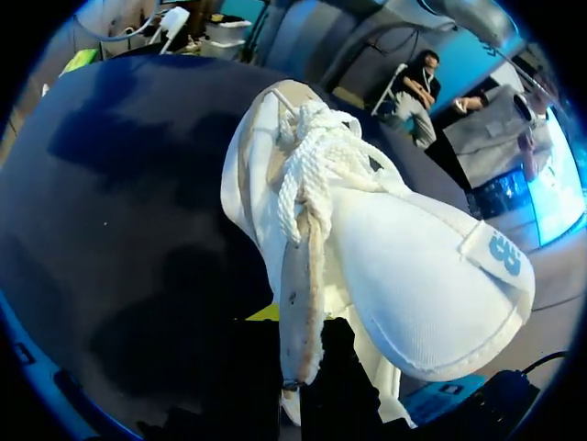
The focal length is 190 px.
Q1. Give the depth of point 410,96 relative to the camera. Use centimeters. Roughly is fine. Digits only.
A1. 120

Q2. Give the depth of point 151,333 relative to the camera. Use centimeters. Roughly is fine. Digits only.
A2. 14

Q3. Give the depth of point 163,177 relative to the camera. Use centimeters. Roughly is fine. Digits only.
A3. 19

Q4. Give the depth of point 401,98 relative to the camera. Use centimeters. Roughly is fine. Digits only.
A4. 117

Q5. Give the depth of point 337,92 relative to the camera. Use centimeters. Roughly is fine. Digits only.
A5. 176

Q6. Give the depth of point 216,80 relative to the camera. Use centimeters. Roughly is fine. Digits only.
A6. 26

